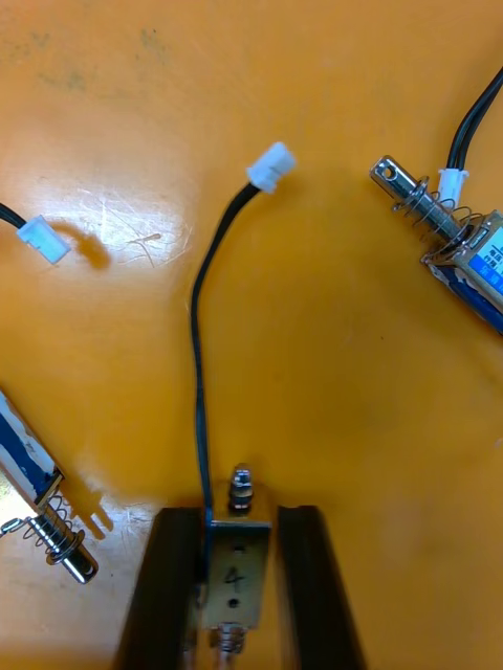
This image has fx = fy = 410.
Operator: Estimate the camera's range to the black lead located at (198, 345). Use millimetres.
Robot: 98 millimetres.
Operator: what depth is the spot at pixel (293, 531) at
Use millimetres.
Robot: 91 millimetres.
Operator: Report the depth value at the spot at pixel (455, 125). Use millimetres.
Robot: 93 millimetres.
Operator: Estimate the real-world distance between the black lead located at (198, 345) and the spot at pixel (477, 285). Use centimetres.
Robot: 6.2 centimetres.
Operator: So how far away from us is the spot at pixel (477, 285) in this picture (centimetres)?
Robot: 8.5 centimetres.
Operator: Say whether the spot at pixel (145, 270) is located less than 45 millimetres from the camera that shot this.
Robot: No.
